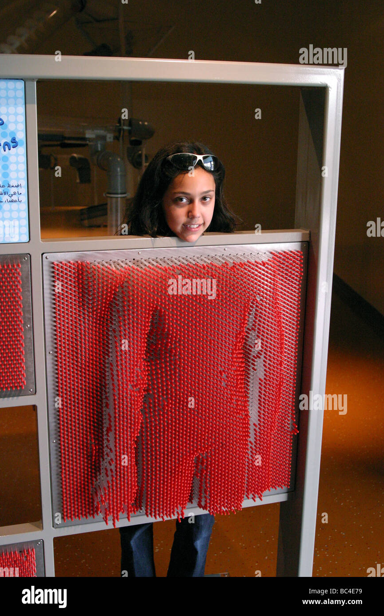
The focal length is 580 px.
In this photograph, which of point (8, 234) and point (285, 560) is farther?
point (285, 560)

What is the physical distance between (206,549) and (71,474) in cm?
53

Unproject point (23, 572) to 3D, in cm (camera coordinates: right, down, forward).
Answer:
(-39, 62, 135)

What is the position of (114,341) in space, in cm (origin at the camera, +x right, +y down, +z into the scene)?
(-17, 7, 126)

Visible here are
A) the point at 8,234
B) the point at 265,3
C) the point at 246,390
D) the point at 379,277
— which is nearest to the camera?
the point at 8,234

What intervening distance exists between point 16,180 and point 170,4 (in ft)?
18.3

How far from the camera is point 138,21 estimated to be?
5.66 m

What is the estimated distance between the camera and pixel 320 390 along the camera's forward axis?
1.47 metres

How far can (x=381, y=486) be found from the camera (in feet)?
8.65

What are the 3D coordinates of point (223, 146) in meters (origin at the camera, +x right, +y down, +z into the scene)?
(0.37, -1.87, 6.71)

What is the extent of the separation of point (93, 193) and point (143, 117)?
39.7 inches

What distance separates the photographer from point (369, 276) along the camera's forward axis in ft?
15.6

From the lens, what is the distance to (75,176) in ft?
20.6

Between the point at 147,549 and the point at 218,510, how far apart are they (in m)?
0.30

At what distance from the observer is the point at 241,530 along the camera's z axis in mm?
2287

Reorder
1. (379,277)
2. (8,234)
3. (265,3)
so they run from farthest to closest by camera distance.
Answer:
(265,3), (379,277), (8,234)

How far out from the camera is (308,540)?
5.02 feet

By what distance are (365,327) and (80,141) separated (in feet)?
9.46

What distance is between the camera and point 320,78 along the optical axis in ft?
4.20

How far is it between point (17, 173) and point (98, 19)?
359 centimetres

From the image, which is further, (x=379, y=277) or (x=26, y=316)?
(x=379, y=277)

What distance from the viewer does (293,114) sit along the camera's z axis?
6.64 m
